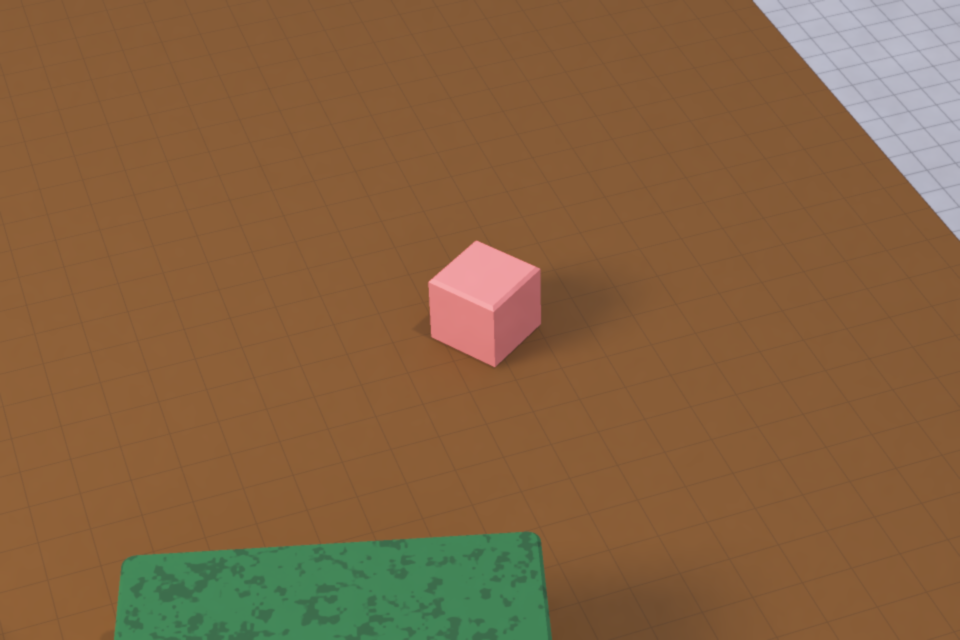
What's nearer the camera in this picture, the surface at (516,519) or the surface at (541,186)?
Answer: the surface at (516,519)
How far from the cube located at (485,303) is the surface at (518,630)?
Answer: 5.3 inches
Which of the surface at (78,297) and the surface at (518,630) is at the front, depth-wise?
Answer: the surface at (518,630)
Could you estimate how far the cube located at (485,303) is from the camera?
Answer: 23.4 inches
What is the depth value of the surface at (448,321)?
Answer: 23.9 inches
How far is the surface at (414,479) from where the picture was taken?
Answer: 22.6 inches
